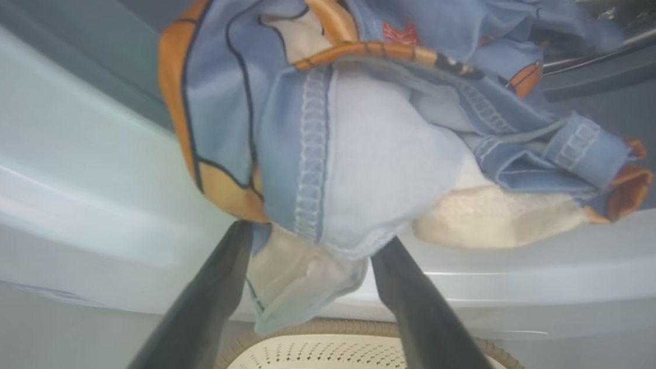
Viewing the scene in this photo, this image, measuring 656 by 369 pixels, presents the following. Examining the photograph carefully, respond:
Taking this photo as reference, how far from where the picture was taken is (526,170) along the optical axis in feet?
0.304

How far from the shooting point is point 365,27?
0.131 metres

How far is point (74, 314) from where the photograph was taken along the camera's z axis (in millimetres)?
320

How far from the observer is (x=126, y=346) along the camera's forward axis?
315 millimetres
